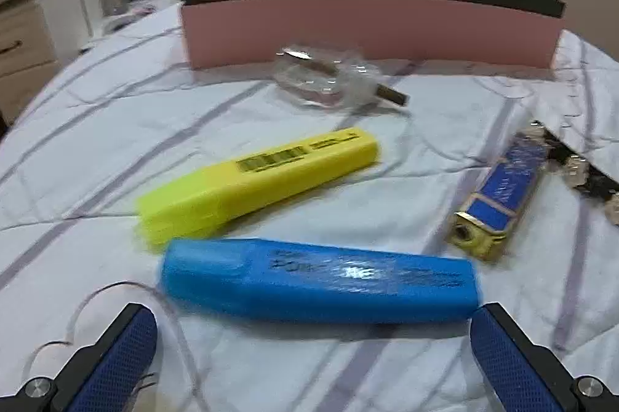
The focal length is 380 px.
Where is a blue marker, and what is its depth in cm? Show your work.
Pixel: (259, 279)
Edge pixels: (317, 322), (324, 247)
Size in pixels = √((324 - 317)² + (322 - 247)²) = 75 px
Physical size ≈ 2.3 cm
Distance from the camera = focal length · physical size / size in pixels = 380 · 2.3 / 75 = 11.7 cm
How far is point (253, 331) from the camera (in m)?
0.108
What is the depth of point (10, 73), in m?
0.797
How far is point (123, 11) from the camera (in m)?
1.092
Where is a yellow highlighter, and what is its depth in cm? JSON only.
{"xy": [201, 201], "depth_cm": 13.2}
